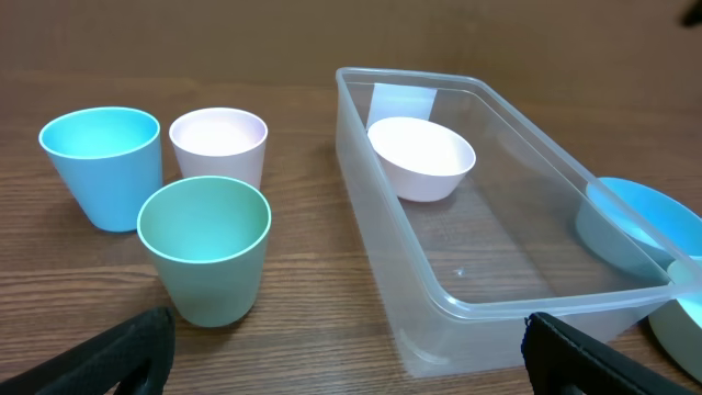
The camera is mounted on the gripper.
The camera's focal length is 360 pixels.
For someone behind the camera facing the same way, is the small teal cup near [101, 143] on their left-hand side? yes
Which side of the image centre is crowded by the container near [480, 259], left or right? right
Nudging the container near [480, 259] so it sits further from the image's vertical centre line means moving it which way, right or left? right
